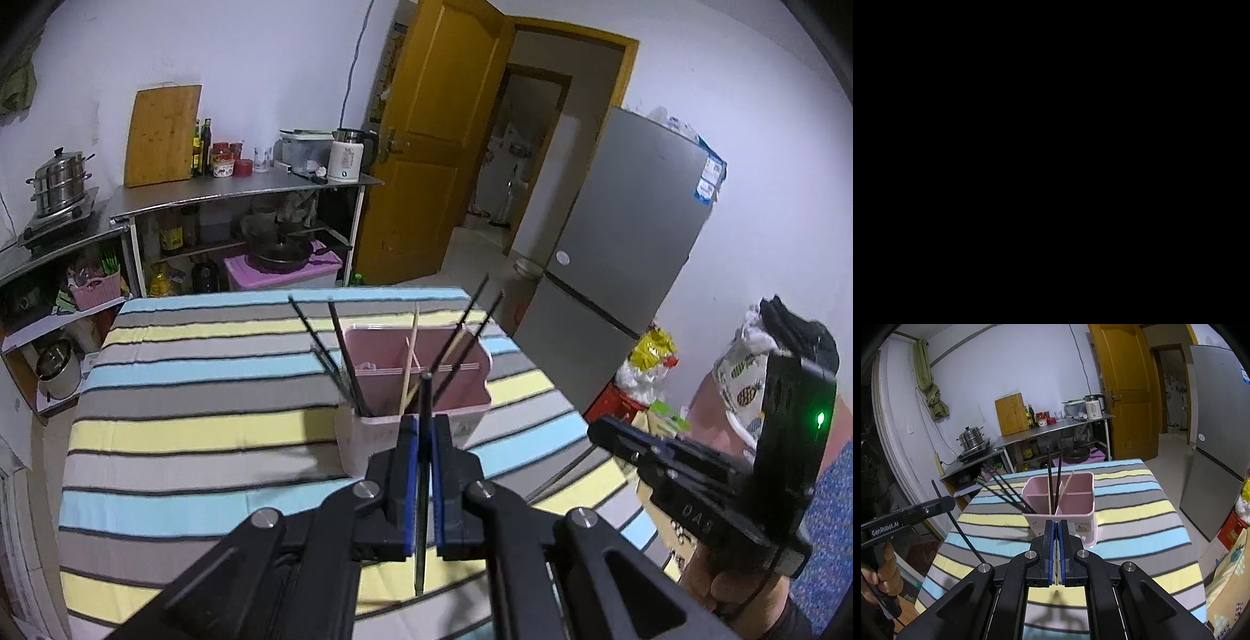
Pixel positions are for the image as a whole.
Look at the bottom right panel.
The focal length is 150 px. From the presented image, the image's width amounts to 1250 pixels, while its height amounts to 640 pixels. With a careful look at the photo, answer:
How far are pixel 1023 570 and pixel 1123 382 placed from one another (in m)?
1.802

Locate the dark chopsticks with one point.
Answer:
[1009,494]

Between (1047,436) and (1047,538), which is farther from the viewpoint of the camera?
(1047,436)

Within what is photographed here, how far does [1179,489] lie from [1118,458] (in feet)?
2.740

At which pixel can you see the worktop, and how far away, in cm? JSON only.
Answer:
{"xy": [1128, 494], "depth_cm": 40.7}

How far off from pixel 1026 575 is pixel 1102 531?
0.308 m

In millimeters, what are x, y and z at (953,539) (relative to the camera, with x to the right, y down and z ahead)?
(-360, 184, 418)

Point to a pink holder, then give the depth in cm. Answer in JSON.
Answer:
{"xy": [1087, 494], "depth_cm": 28.5}

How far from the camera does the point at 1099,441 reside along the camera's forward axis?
1.623 metres

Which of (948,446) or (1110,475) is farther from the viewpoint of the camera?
(948,446)

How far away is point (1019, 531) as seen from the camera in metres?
0.398

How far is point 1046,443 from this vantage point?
1.635 m

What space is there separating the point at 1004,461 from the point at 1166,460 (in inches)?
83.43

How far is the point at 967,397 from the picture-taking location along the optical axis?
4.161ft

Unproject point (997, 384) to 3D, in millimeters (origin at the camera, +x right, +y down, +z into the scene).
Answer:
(-629, -1139, 1284)

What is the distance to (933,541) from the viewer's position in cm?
129.4

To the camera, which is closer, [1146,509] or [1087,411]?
[1146,509]

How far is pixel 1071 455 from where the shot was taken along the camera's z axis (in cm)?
149.2

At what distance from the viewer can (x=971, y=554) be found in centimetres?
36.0

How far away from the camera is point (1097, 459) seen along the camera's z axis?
147.5 cm
